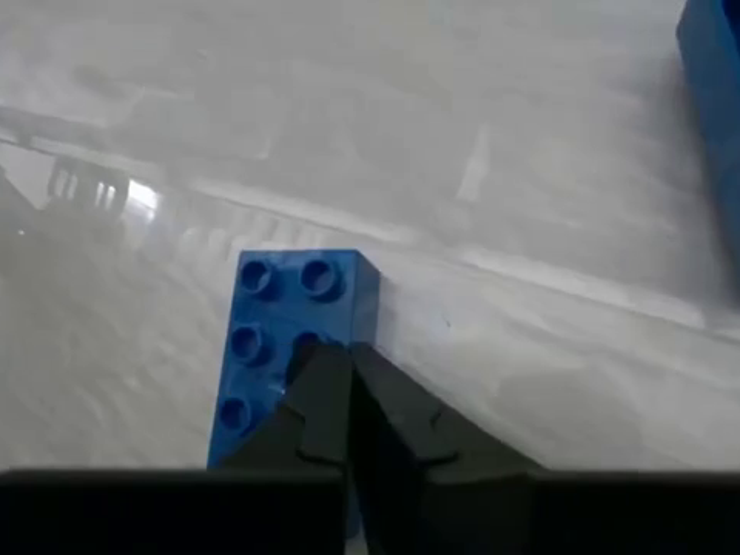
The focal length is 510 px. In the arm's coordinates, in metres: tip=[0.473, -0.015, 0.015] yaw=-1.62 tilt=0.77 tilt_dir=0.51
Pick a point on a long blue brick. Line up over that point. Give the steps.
Long blue brick: pixel (275, 347)
Going straight down, the gripper lands at: (379, 372)
Error right in the image ≈ -0.015 m
Error up in the image ≈ 0.004 m
Image right, in the arm's axes = (cos(yaw), sin(yaw)) = (cos(-1.62), sin(-1.62)) = (-0.049, -0.999)
Image up, in the arm's axes = (-sin(yaw), cos(yaw)) = (0.999, -0.049)
Move = error right × image right + error up × image up = -0.015 × (-0.049, -0.999) + 0.004 × (0.999, -0.049) = (0.005, 0.015) m
Target = tip + move = (0.473, -0.015) + (0.005, 0.015) = (0.478, 0.000) m
Length of the move = √(0.005² + 0.015²) = 0.016 m
Lined up already (within 0.02 m)? 0.016 < 0.02, so yes
